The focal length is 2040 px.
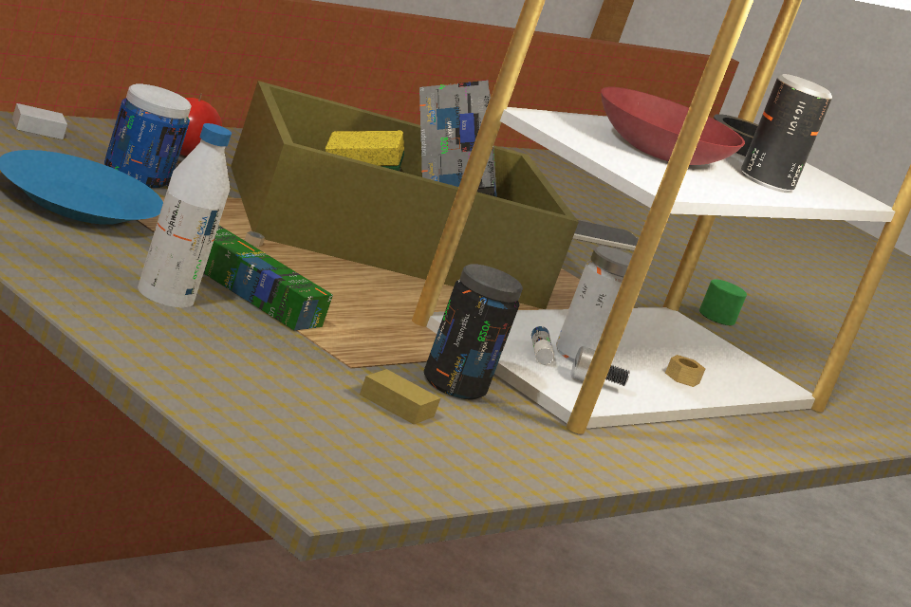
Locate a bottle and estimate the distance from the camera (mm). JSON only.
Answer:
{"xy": [188, 222], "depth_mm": 2086}

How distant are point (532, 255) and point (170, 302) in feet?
1.804

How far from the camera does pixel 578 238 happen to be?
2.882 meters

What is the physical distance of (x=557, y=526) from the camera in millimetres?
3900

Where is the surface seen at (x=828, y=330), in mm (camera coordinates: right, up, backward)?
(529, -38, -2884)

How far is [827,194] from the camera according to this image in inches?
94.20

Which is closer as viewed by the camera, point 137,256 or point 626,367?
point 137,256

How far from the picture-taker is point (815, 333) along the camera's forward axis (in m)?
2.847

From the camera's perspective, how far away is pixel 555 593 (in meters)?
3.624

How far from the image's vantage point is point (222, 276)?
2.220 meters

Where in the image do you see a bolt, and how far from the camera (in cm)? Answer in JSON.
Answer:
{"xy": [585, 364], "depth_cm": 226.1}

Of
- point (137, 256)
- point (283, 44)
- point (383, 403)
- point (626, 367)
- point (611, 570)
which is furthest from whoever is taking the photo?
point (611, 570)

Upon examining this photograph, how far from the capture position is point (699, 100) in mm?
2049

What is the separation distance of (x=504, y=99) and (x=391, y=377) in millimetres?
359

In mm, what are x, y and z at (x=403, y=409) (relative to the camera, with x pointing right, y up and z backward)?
(-52, -106, -2042)

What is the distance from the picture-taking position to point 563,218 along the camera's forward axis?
2.486 metres

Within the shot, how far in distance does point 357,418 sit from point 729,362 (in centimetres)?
68.7

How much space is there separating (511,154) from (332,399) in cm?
76.5

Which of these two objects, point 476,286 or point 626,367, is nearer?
point 476,286
